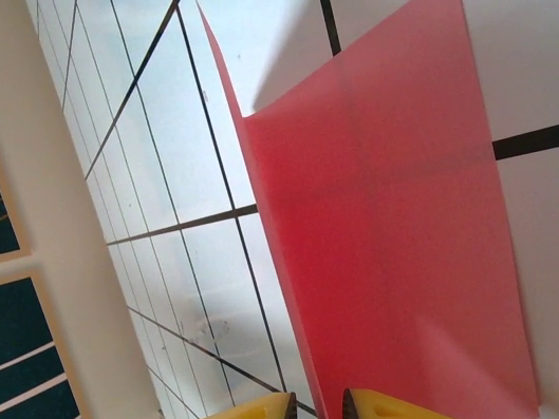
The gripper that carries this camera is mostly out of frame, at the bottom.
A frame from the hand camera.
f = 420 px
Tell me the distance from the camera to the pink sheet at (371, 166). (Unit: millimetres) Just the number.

118

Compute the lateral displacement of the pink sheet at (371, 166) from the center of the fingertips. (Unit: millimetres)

15 right

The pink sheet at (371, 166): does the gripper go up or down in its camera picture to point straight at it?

up

